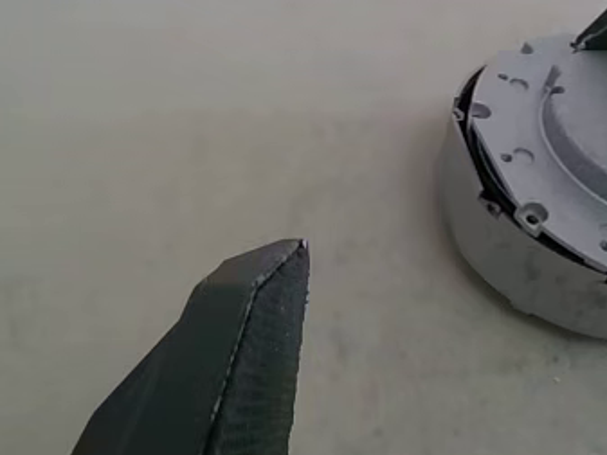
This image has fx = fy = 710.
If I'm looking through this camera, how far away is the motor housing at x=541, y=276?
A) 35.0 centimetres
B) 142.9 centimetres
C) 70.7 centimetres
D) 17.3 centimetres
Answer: D
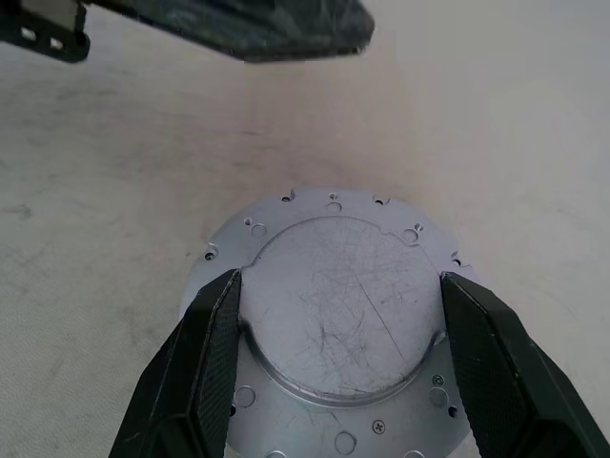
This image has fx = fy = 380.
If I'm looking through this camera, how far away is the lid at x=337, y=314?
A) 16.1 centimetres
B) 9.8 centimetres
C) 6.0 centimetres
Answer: B
